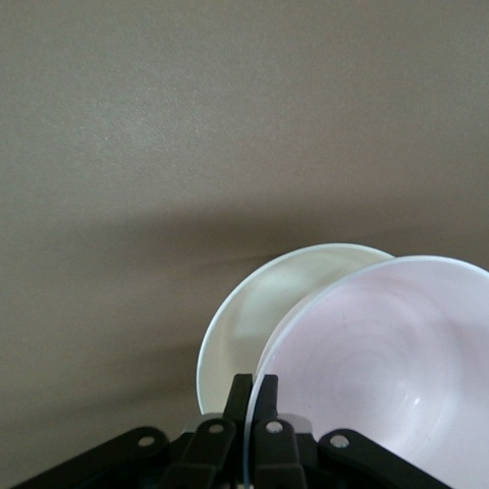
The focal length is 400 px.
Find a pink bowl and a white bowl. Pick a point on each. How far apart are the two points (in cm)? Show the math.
Pink bowl: pixel (429, 367), depth ≈ 18.0 cm
White bowl: pixel (256, 311), depth ≈ 19.9 cm
Difference across the image ≈ 8.4 cm
Depth difference = 19.9 - 18.0 = 1.9 cm
Distance = √(difference across the image² + depth difference²) = √(8.4² + 1.9²) = 8.6 cm
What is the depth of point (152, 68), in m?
0.18
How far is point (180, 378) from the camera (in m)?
0.21
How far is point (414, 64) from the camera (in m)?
0.20
